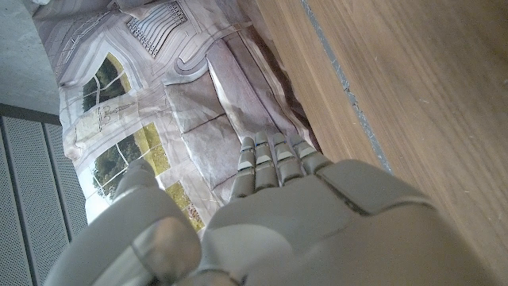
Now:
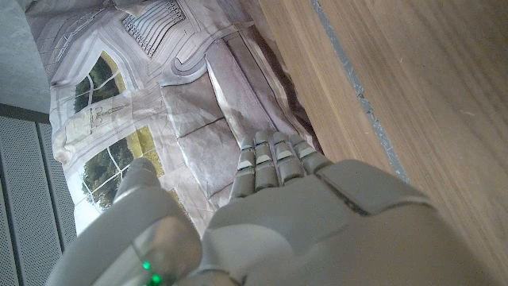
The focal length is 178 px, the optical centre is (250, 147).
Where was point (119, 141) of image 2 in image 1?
[127, 138]
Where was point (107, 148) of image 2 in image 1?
[116, 144]
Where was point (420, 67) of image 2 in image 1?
[389, 64]
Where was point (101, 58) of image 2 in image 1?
[107, 59]
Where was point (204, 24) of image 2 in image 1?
[205, 25]
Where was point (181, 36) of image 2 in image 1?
[183, 37]
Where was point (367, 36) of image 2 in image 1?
[349, 37]
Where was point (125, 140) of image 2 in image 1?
[133, 136]
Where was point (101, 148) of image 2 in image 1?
[110, 145]
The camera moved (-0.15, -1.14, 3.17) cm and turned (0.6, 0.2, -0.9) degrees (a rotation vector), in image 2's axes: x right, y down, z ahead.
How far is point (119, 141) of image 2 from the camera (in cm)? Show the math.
Same point in image 1: (127, 138)
Lens distortion: small
Without the rotation = (127, 138) rotated by (-0.6, -0.2, 0.9) degrees = (126, 138)
Parallax in x = 126 − 119 = 7 px, too small to triangulate
Depth by eye ≈ 50.1 cm
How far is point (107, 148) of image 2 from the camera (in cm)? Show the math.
Same point in image 1: (116, 144)
Lens distortion: small
Without the rotation = (116, 144) rotated by (-0.6, -0.2, 0.9) degrees = (115, 144)
Parallax in x = 115 − 107 = 8 px, too small to triangulate
Depth by eye ≈ 50.1 cm
